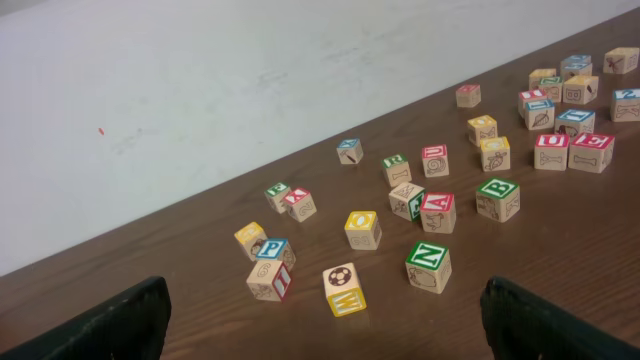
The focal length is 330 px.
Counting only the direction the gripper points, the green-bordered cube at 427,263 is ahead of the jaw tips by 14.4 centimeters.
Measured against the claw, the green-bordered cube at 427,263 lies right.
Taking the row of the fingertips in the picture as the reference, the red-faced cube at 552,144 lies above it.
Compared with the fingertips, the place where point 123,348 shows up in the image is lower.
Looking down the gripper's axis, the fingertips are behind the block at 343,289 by 13.7 centimeters.
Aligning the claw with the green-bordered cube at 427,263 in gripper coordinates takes 8.9 centimeters to the right and 11.1 centimeters down.
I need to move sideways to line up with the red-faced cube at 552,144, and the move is 25.4 centimeters to the right.
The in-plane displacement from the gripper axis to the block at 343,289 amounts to 1.9 centimeters to the right and 13.4 centimeters down.
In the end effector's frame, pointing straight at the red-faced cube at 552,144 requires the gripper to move down.
